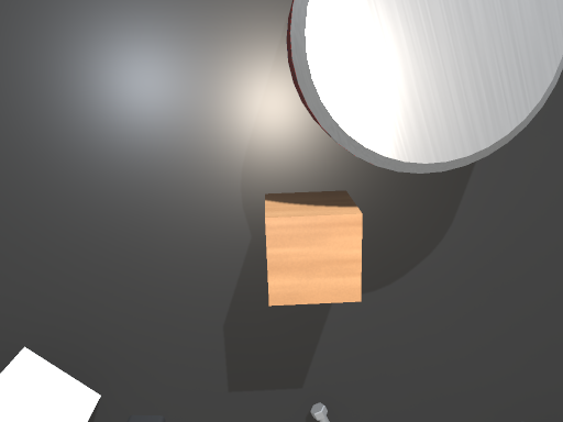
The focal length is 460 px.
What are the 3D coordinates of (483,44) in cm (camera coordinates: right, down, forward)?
(5.9, -4.9, 13.3)

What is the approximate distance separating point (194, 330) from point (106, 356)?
41mm

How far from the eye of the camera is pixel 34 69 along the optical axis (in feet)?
0.54

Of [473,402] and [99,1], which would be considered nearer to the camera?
[99,1]

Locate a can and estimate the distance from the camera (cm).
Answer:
[424, 75], 13.5 cm

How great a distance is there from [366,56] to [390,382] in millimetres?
146

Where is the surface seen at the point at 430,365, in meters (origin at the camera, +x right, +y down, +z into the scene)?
(0.067, 0.069, 0.205)

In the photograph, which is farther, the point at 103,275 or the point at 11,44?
the point at 103,275

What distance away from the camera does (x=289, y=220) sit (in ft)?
0.49

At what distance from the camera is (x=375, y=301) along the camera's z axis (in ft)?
0.64

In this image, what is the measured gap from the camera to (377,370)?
0.20 meters

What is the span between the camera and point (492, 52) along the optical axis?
0.13m

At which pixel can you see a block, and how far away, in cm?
(313, 247), 15.3 cm

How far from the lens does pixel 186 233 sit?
184mm

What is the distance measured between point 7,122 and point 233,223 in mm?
92

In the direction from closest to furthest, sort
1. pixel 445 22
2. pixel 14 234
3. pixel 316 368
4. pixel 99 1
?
pixel 445 22, pixel 99 1, pixel 14 234, pixel 316 368

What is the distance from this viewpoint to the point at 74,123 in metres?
0.17

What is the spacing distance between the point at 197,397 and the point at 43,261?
3.51 inches

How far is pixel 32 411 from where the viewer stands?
0.574 feet
